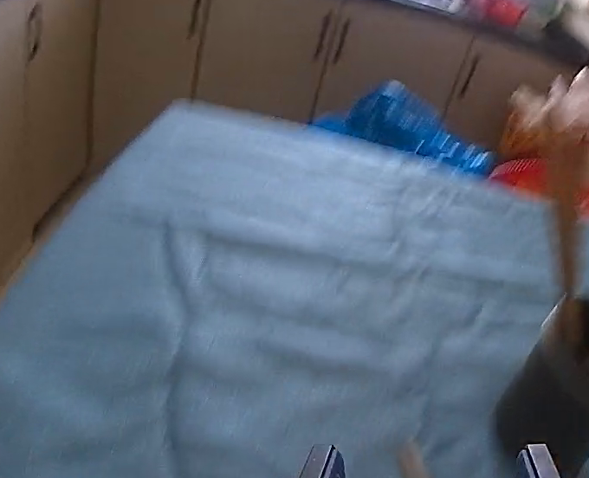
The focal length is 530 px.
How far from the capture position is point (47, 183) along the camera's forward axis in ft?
4.873

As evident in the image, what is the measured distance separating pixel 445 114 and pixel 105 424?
1388 millimetres

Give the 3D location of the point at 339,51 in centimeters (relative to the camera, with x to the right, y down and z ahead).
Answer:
(10.4, -52.4, 142.7)

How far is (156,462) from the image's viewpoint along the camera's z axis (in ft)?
0.878

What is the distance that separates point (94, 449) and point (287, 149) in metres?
0.395

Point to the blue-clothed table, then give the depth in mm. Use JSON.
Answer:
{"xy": [176, 368], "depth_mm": 323}

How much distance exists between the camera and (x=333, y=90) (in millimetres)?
1491

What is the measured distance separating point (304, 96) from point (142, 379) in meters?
1.302

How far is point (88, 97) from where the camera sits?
5.251ft

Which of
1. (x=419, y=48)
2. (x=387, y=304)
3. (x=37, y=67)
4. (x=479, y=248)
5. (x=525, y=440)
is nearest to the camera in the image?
(x=525, y=440)

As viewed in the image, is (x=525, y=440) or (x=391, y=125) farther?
(x=391, y=125)

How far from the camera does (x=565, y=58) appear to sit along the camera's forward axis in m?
1.316

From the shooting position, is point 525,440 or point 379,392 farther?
point 379,392

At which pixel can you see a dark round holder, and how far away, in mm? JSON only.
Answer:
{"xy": [573, 384], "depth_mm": 256}

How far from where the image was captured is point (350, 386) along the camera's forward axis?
1.101 feet

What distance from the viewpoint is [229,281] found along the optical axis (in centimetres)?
39.7

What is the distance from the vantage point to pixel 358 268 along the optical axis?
43.8 cm

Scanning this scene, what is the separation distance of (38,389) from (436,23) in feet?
4.445

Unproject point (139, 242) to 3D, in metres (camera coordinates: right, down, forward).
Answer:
(-0.124, -0.001, 0.416)
